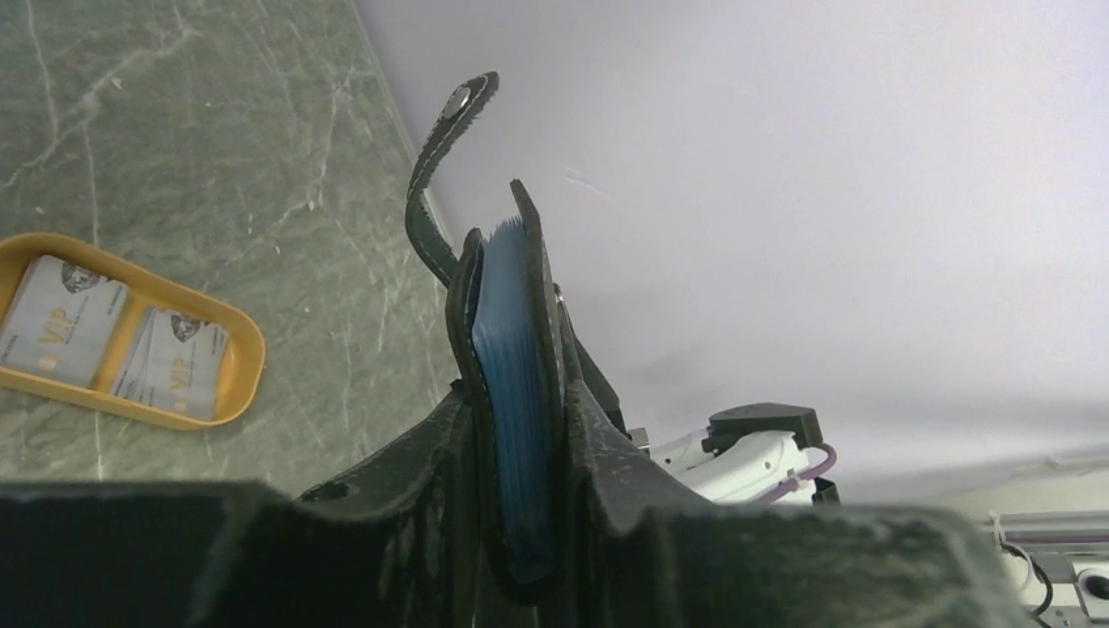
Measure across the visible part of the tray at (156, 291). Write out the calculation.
Real span ≈ 11.0 cm
Opposite edges: (104, 411), (140, 268)
Span in the image = √((140 − 104)² + (411 − 268)²) = 147 px
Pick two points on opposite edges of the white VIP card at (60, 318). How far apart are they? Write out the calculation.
Real span ≈ 8.1 cm
Opposite edges: (39, 375), (80, 269)
Span in the image = √((80 − 39)² + (375 − 269)²) = 114 px
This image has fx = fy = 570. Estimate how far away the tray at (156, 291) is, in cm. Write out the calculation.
Depth = focal length × real span ÷ span in the image = 570 × 11.0 ÷ 147 = 42.7 cm
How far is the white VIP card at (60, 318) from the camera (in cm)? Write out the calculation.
Depth = focal length × real span ÷ span in the image = 570 × 8.1 ÷ 114 = 40.5 cm
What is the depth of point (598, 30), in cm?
68.4
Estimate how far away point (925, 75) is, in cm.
56.4
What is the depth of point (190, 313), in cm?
47.5
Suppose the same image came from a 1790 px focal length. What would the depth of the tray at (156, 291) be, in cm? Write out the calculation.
Depth = focal length × real span ÷ span in the image = 1790 × 11.0 ÷ 147 = 133.9 cm
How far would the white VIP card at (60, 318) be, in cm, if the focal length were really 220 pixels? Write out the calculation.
Depth = focal length × real span ÷ span in the image = 220 × 8.1 ÷ 114 = 15.6 cm
